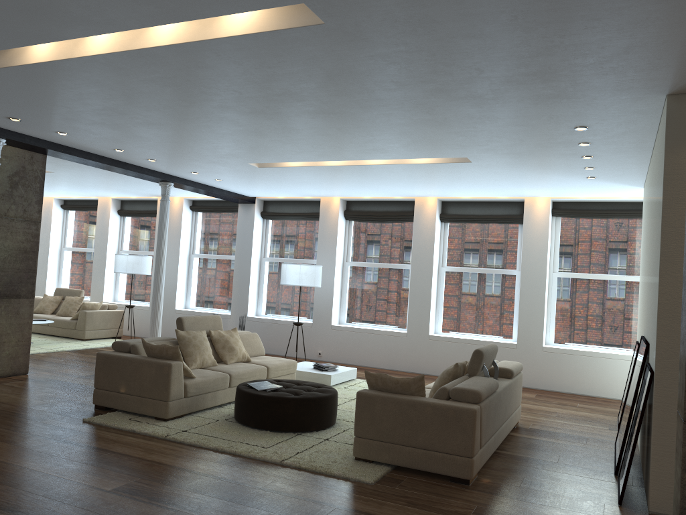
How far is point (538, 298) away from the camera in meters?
9.37

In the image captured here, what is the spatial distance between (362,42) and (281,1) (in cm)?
68

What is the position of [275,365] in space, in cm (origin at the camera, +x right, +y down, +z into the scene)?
(-86, 137, 758)

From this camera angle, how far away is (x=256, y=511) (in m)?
3.78

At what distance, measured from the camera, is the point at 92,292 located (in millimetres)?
13372

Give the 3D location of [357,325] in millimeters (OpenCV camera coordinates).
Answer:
(266, 1258, 10987)

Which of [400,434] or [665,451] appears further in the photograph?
[400,434]

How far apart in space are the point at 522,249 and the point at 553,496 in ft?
18.4

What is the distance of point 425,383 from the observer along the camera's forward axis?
9187 mm

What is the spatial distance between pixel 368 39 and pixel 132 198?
34.9 feet

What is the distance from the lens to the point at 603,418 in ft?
24.3

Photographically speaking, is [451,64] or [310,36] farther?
[451,64]

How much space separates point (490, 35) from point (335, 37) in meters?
0.93

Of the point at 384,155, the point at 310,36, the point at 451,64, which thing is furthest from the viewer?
the point at 384,155

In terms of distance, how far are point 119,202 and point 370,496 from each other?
36.6ft

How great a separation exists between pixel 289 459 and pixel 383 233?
654cm

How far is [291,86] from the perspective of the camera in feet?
15.4

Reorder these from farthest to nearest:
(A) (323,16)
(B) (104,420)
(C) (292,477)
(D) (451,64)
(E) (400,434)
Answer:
(B) (104,420), (E) (400,434), (C) (292,477), (D) (451,64), (A) (323,16)

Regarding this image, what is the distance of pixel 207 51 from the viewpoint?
407 centimetres

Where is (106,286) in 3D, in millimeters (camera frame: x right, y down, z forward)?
(-5300, 652, 13296)

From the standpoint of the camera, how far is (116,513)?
360 cm

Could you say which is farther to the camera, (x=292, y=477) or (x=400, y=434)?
(x=400, y=434)

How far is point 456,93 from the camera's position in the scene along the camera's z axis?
460cm
